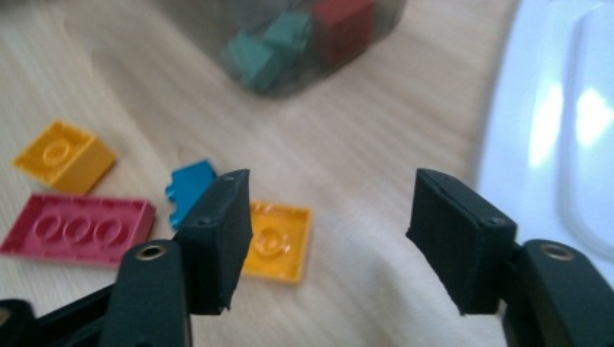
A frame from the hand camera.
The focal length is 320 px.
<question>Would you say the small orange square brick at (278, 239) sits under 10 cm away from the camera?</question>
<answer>nope</answer>
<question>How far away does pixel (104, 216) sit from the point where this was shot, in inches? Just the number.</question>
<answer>6.0</answer>
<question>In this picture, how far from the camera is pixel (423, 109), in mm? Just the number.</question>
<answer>176</answer>
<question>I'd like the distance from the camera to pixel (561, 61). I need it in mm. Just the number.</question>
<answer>176</answer>
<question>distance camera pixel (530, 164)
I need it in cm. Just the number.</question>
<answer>14.4</answer>
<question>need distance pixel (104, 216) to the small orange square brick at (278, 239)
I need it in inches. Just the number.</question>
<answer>3.4</answer>
